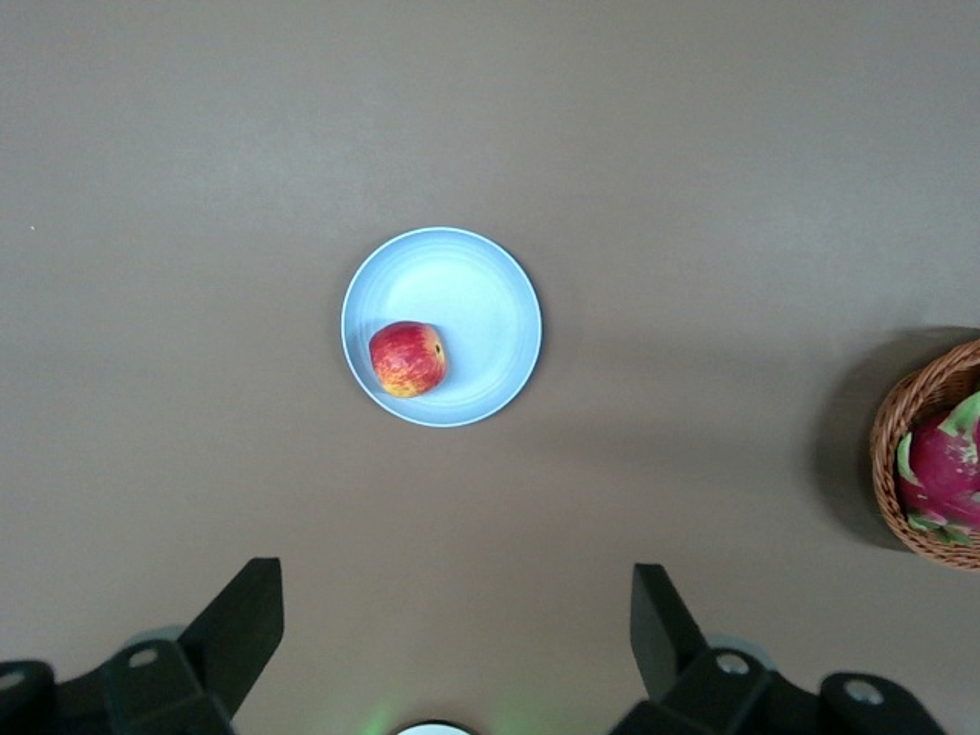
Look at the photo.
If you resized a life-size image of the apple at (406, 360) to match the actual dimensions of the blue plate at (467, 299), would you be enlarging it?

Yes

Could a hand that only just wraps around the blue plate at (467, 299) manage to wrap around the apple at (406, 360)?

Yes

